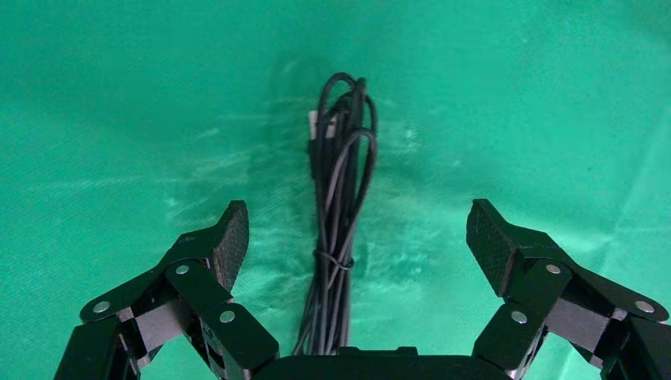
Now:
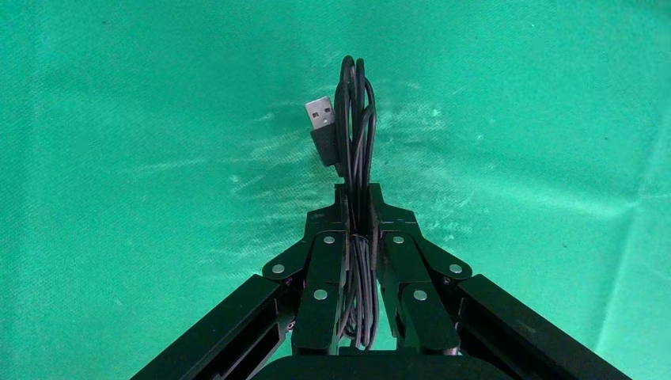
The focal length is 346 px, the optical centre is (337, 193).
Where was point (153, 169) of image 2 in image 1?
[69, 187]
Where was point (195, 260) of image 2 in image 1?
hidden
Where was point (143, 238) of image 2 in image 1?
[58, 268]
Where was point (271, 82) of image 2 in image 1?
[217, 90]
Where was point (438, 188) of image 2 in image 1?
[408, 218]
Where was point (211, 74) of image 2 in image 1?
[142, 77]
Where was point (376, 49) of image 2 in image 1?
[345, 57]
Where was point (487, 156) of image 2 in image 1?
[463, 184]
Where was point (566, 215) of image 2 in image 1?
hidden
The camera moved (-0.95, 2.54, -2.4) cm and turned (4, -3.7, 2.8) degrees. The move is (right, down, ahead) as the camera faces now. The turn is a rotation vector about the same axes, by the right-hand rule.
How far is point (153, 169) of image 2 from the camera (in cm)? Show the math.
In image 1: (69, 187)
Lens distortion: small
Corrected for the turn = (69, 187) rotated by (-4, 3.7, -2.8) degrees = (103, 223)
Shift in y = 223 - 169 = 54 px
Pixels from centre = 223 - 193 = 30 px
Depth = (focal length * move down - pixels from centre * move ahead) / shift = (346 * 2.54 - 30 * (-2.4)) / 54 = (878.84 - (-72)) / 54 = 950.84 / 54 = 17.6 cm
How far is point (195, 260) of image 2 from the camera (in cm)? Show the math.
In image 1: hidden, so can't triangulate
Depth: about 18.1 cm
